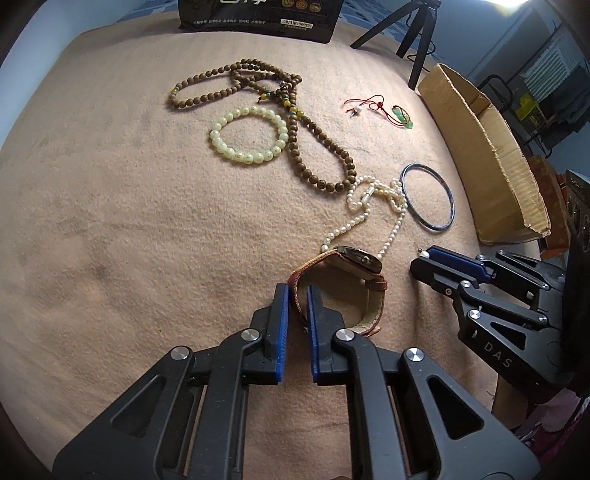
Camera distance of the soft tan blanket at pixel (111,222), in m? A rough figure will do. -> Around 0.12 m.
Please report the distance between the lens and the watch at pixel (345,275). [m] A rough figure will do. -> It's about 0.14 m away.
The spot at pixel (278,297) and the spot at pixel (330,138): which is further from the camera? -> That would be the spot at pixel (330,138).
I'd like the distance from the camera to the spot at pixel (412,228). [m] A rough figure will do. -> It's 0.17 m away.
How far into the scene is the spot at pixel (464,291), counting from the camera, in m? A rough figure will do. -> Approximately 0.11 m.
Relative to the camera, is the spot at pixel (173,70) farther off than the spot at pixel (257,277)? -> Yes
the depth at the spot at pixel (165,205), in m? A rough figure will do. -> Its depth is about 0.13 m.
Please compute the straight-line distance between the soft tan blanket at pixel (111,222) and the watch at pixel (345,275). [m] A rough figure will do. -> They're about 0.16 m apart.
